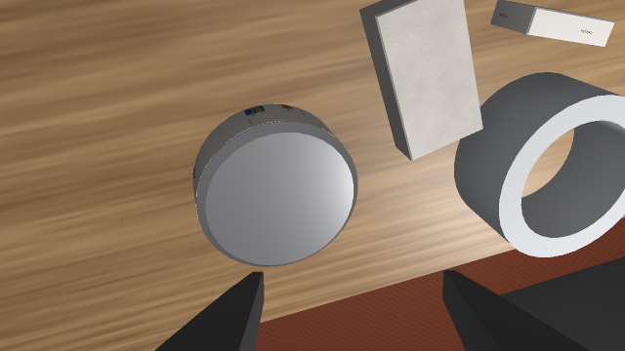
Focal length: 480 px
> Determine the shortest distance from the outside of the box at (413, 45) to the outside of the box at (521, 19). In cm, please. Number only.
2.5
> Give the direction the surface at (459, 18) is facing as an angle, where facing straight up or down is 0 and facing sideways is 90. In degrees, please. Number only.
1
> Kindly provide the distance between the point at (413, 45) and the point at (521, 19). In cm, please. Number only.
6.0
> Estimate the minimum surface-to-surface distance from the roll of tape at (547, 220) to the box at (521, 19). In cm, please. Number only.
2.2
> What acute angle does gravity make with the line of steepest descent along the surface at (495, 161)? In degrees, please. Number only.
0
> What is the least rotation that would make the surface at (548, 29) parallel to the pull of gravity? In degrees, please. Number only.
90
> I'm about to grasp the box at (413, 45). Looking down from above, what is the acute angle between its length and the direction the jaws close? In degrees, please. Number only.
72
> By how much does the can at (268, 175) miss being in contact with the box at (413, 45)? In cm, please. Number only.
3.3
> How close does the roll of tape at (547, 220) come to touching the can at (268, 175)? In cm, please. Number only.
7.8
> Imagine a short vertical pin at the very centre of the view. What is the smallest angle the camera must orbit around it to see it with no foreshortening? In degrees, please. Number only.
59
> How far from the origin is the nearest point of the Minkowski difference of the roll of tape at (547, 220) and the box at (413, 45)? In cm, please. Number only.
0.7
